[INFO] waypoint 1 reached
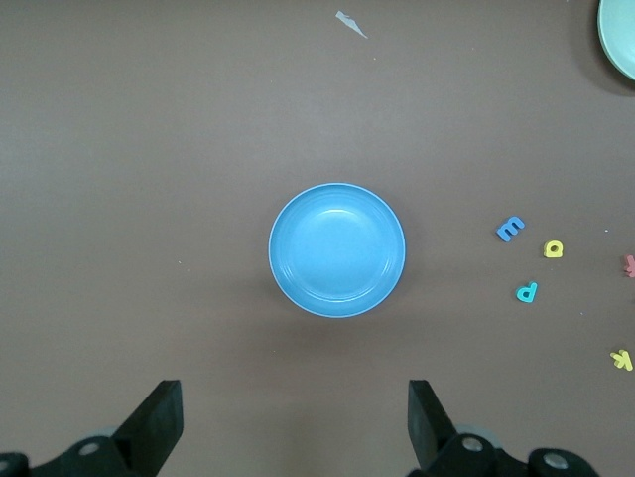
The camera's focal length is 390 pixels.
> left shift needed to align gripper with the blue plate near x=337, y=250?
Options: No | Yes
No
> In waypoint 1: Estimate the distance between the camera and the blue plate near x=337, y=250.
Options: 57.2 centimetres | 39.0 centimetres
57.2 centimetres
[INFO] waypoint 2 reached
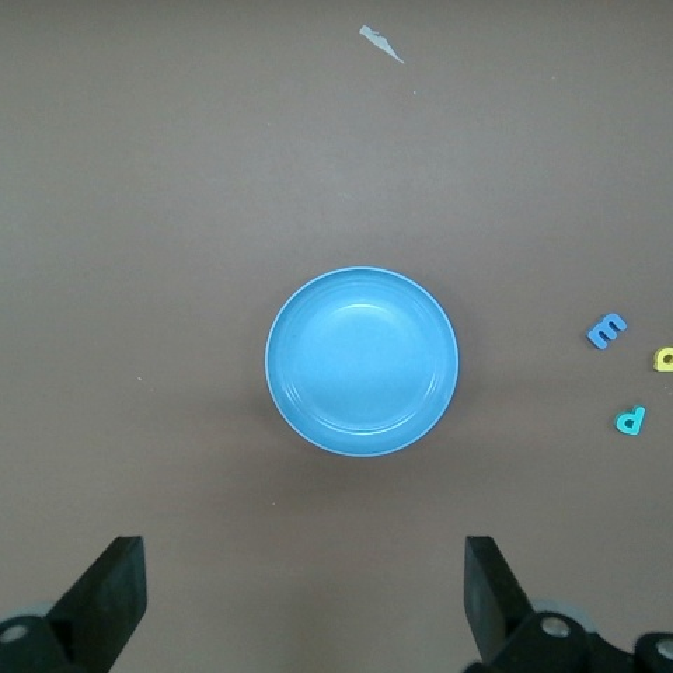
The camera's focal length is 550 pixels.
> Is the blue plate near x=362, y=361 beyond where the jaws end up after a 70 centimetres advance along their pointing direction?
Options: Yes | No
No
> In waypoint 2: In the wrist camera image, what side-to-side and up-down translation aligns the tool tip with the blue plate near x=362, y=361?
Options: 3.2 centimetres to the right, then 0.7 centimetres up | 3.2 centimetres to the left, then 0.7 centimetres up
3.2 centimetres to the right, then 0.7 centimetres up
